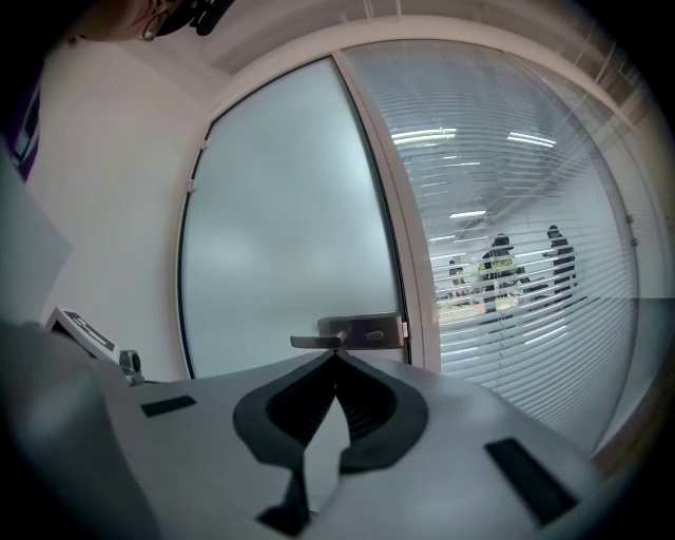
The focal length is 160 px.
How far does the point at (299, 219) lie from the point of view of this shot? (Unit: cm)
38.7
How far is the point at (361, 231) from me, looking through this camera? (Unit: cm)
33.9
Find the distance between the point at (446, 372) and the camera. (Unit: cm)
23.9
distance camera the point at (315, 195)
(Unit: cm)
38.0
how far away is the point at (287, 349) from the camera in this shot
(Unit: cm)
36.1
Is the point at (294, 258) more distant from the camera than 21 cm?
yes
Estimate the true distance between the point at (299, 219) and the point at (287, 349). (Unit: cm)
32.7
